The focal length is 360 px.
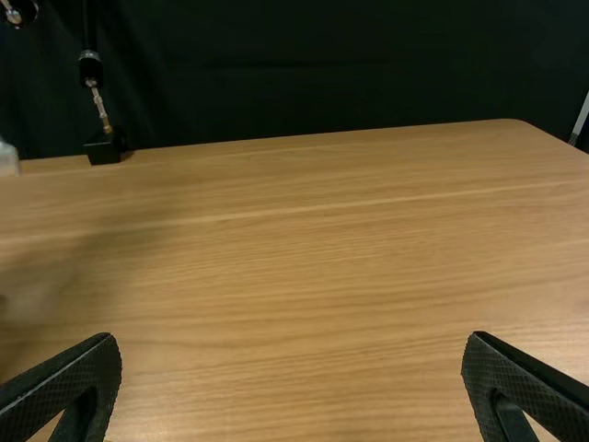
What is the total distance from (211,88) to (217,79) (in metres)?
0.021

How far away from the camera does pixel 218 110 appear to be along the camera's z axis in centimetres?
68.6

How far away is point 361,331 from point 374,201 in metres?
0.196

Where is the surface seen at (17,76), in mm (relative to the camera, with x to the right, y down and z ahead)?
(-470, -254, 614)

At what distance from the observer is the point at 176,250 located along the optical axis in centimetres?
37.2

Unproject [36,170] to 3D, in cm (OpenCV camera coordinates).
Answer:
(-39.5, -8.2, 55.4)

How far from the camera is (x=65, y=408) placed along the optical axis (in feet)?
0.262

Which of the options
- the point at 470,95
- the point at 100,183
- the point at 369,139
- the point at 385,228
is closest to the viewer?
the point at 385,228

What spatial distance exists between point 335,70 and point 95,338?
66.5cm

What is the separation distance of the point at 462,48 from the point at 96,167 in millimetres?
673

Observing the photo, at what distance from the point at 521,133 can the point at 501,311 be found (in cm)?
42.3

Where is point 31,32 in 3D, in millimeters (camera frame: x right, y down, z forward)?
(-420, -311, 578)

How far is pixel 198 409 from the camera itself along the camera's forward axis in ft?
0.762

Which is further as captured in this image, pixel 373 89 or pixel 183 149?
pixel 373 89

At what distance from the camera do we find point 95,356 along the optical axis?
85 millimetres

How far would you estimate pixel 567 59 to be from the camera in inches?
26.76

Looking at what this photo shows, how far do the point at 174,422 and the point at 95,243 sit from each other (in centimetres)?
23.8

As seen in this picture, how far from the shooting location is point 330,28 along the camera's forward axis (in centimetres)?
62.0

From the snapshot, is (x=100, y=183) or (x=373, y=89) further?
(x=373, y=89)

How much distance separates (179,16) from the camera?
597mm

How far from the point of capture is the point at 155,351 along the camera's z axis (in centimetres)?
27.1

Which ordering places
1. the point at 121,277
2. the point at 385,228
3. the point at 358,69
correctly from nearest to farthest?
the point at 121,277, the point at 385,228, the point at 358,69

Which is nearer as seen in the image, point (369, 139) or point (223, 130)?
point (369, 139)
